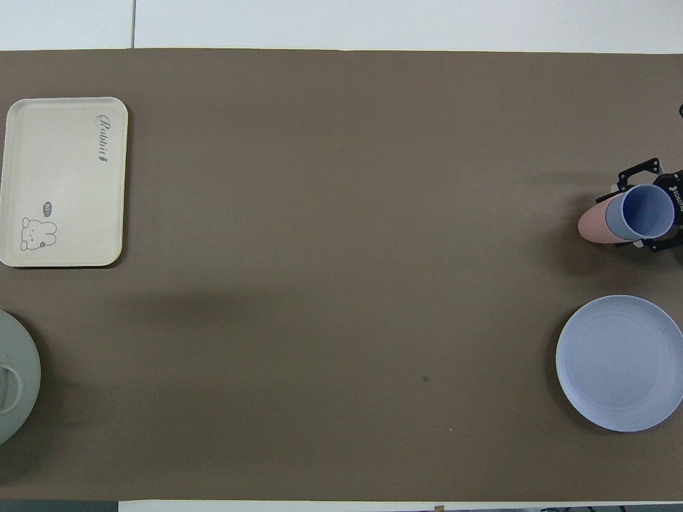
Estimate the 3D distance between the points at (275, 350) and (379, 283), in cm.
21.4
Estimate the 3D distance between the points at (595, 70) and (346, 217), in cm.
53.4
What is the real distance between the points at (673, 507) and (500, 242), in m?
0.522
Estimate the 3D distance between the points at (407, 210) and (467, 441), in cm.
40.7
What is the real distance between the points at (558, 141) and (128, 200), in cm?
77.7
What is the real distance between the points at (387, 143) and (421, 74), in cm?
14.6
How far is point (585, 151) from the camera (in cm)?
88.1
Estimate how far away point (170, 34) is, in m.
0.906
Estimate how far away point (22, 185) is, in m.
0.876
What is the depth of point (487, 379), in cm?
83.9
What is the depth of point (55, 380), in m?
0.831
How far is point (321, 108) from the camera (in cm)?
89.2
